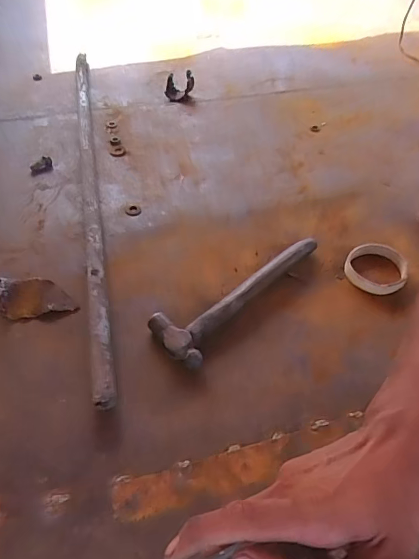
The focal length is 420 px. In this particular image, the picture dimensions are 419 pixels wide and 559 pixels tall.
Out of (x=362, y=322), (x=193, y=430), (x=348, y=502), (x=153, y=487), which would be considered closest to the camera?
(x=348, y=502)

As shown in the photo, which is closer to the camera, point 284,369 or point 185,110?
point 284,369

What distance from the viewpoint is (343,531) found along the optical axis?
0.234 m

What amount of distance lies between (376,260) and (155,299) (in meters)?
0.343

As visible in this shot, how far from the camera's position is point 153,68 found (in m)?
1.085

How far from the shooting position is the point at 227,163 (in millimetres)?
791

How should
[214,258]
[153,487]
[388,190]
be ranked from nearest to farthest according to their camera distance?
1. [153,487]
2. [214,258]
3. [388,190]

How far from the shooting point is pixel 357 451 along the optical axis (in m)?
0.272

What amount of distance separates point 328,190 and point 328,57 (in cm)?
62.0

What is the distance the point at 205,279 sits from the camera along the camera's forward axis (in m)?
0.619

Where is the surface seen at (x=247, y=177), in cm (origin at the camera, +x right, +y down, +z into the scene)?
(6.9, -18.5, 76.9)

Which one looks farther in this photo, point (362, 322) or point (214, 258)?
point (214, 258)

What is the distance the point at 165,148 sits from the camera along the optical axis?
32.90 inches

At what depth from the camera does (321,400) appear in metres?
0.486

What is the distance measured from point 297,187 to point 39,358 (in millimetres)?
517

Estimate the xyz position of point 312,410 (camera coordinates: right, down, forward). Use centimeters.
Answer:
(11.6, 14.9, 47.9)

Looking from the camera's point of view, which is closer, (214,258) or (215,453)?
(215,453)

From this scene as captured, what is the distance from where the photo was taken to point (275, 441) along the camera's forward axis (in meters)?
0.446

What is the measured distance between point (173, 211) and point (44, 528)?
1.556ft

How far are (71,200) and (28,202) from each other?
7.1 cm

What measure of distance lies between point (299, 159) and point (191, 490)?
627 millimetres

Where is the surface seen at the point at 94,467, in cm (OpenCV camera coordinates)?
(-11.8, 19.2, 43.1)

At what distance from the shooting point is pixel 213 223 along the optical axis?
0.697 m
